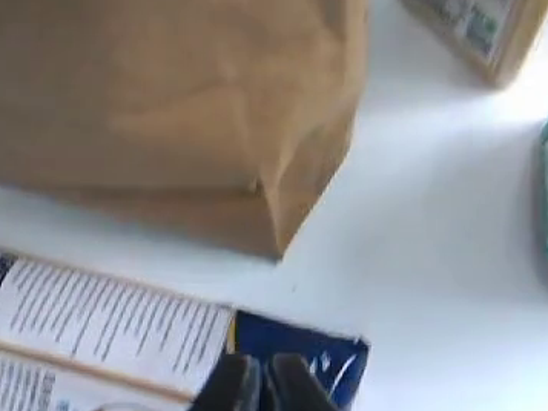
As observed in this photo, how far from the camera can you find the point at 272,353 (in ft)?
1.073

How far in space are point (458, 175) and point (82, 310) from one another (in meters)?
0.186

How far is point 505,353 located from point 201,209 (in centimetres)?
14.8

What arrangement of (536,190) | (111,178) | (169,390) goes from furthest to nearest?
(536,190) > (169,390) > (111,178)

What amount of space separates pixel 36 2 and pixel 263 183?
124mm

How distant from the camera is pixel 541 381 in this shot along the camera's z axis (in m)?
0.331

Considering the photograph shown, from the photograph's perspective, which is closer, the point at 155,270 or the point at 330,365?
the point at 330,365

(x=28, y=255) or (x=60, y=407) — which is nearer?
(x=60, y=407)

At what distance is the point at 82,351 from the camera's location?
0.331 m

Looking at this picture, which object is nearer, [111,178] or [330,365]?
[111,178]

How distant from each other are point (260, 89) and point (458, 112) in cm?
15.8

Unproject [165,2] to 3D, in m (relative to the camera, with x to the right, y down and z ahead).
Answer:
(-0.028, -0.052, 0.196)

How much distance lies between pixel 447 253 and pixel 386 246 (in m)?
0.028

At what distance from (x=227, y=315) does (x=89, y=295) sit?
65 millimetres

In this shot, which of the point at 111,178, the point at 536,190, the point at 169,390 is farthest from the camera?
the point at 536,190

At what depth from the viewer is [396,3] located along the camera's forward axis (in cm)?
39.2

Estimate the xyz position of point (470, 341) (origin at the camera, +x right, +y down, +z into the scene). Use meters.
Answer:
(0.088, 0.061, 0.339)

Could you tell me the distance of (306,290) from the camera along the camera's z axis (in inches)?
13.92

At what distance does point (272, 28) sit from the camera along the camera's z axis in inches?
8.74

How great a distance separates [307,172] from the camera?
32.4 cm

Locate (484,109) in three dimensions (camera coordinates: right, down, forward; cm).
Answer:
(10.1, -4.6, 37.1)

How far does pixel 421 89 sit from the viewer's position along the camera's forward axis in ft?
1.237

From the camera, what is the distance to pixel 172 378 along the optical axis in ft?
1.061
